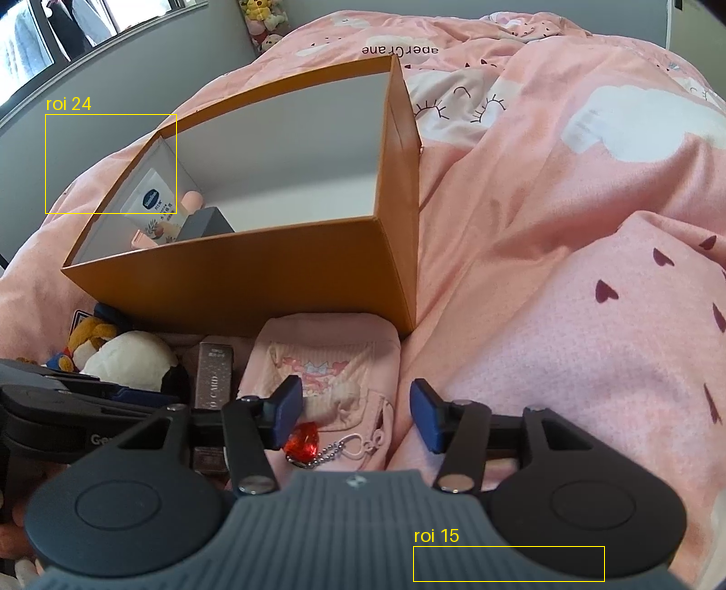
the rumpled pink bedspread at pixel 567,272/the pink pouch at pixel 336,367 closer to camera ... the rumpled pink bedspread
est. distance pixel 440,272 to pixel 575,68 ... 0.316 metres
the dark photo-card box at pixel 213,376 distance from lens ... 0.211 metres
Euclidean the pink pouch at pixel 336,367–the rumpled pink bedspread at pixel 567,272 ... 0.129 metres
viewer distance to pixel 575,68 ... 0.260 metres
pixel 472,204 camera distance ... 0.279 metres
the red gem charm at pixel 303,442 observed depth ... 0.149 metres
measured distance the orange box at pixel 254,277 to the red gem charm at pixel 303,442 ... 0.095 metres
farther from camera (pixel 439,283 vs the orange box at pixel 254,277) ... pixel 439,283
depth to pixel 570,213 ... 0.174 metres
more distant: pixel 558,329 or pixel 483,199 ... pixel 483,199
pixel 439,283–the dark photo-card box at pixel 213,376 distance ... 0.174 metres
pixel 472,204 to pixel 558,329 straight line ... 0.195 metres
